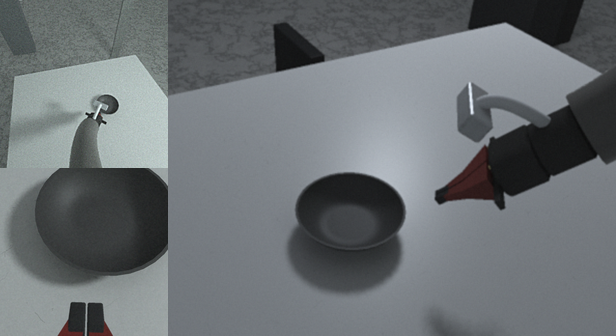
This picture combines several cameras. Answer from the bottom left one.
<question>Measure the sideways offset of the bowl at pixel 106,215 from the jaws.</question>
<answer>Right by 0.02m.</answer>
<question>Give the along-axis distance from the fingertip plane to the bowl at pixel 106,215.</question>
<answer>About 0.13m.</answer>
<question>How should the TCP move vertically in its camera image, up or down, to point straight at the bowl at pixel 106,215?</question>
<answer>Up.</answer>
